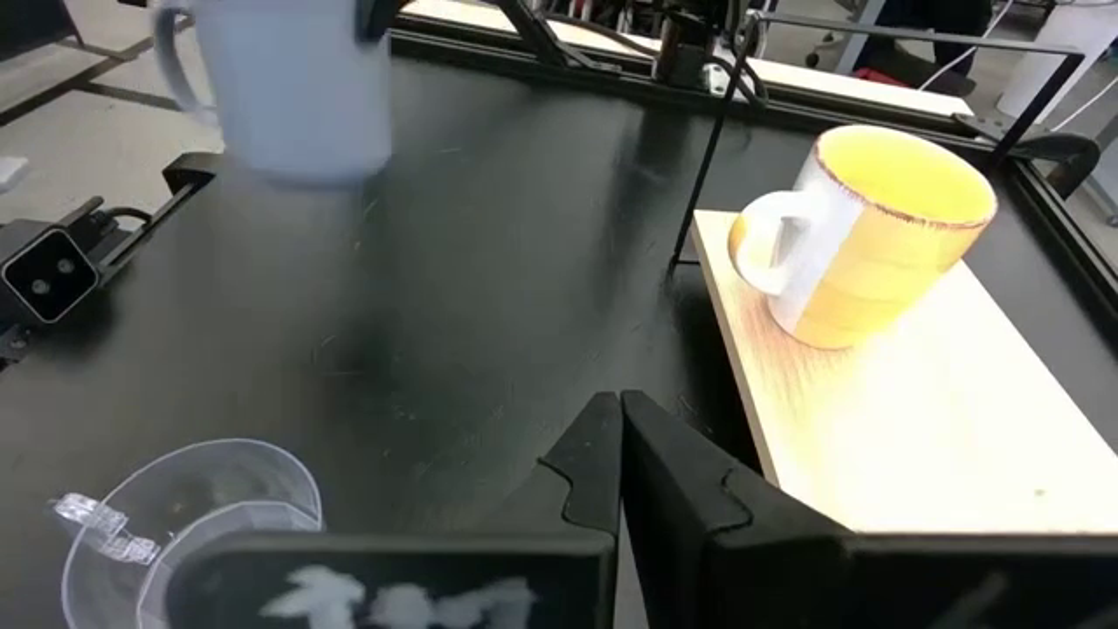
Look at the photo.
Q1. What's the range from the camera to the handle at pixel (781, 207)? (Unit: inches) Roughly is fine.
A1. 12 inches

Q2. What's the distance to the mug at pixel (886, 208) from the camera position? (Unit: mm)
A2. 255 millimetres

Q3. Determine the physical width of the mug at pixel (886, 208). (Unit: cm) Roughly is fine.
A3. 9 centimetres

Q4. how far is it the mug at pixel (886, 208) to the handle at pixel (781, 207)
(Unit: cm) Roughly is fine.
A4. 5 centimetres

